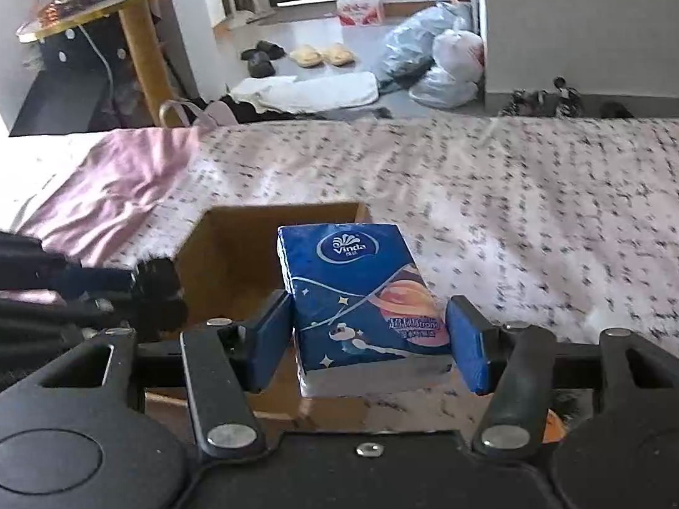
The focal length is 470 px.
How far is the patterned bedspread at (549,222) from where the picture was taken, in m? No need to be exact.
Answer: 0.48 m
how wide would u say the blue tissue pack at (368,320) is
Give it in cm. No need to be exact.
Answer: 4 cm
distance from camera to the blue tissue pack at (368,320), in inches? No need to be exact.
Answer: 5 in
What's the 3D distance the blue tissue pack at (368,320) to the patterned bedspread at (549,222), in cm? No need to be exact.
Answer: 40 cm
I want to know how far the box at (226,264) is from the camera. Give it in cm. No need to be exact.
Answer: 44 cm
